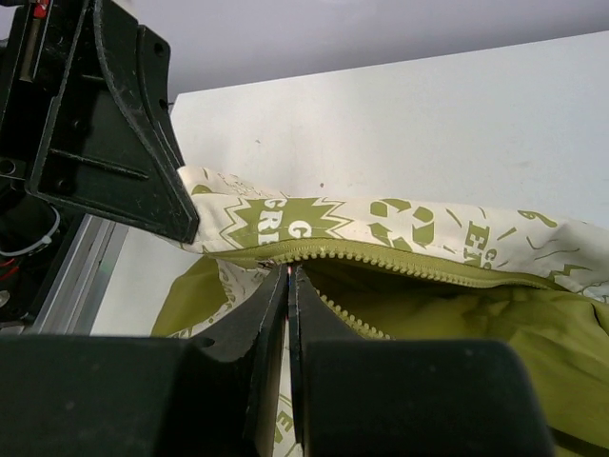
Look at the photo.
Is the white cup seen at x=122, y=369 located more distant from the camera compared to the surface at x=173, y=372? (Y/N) white cup not visible
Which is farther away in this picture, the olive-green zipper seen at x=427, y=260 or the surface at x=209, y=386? the olive-green zipper seen at x=427, y=260
